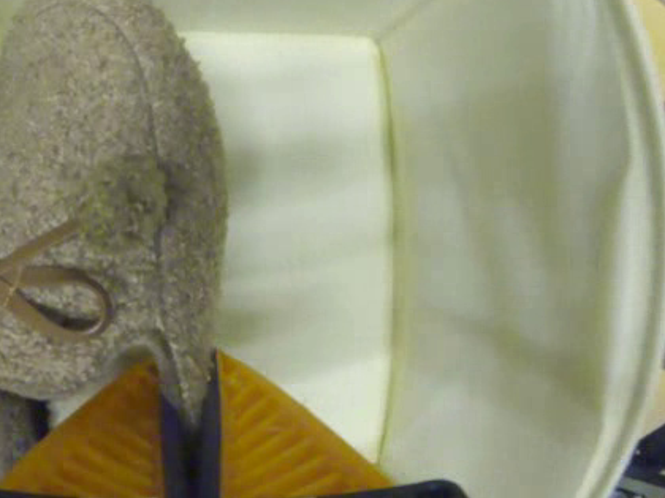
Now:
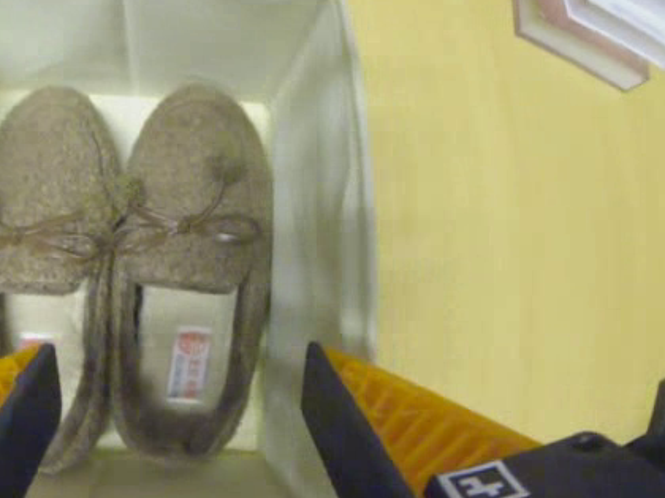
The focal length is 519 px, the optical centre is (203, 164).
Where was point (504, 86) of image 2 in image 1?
hidden
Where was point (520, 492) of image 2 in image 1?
on the gripper
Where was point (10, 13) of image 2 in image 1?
out of view
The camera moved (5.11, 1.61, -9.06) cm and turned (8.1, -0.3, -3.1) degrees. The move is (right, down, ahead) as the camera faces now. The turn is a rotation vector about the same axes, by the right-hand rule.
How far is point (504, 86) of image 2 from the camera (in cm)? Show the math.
Match in image 1: hidden, so can't triangulate
Estimated depth ≈ 40.1 cm
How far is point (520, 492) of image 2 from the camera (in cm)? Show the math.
Match in image 1: it moves with the camera, so can't triangulate
Estimated depth ≈ 5.7 cm
